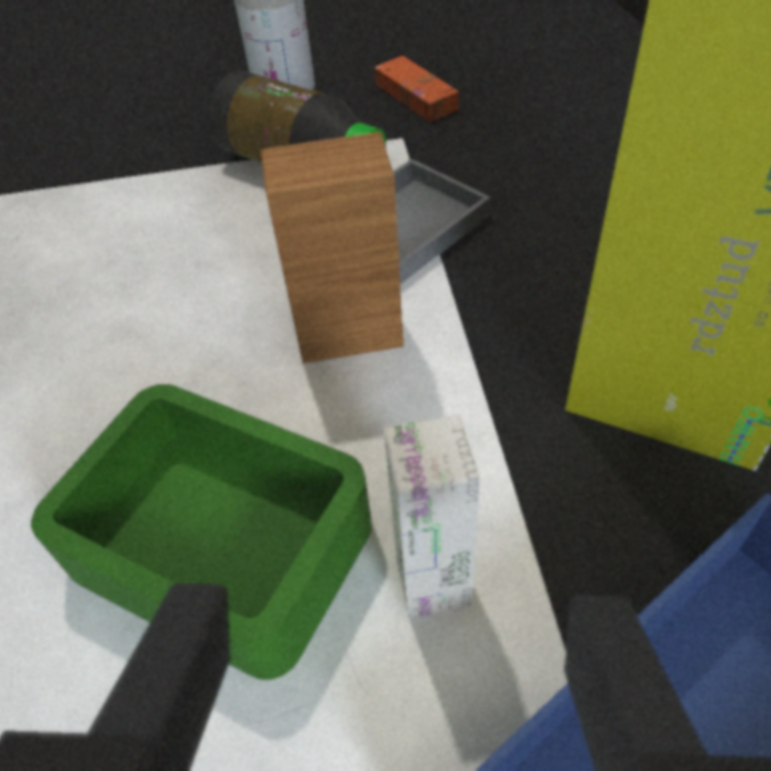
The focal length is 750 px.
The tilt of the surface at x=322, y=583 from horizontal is 90°.
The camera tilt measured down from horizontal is 50°.
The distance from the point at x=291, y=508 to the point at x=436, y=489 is 11 centimetres.
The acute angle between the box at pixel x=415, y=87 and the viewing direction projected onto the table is 31°.
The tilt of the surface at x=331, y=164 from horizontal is 0°.
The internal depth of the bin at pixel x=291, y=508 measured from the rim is 3 centimetres.
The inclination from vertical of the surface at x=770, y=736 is 90°.
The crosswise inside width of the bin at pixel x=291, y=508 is 7 centimetres.
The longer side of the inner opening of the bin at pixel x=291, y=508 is 9 centimetres.
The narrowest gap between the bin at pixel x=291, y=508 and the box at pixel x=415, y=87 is 28 centimetres.
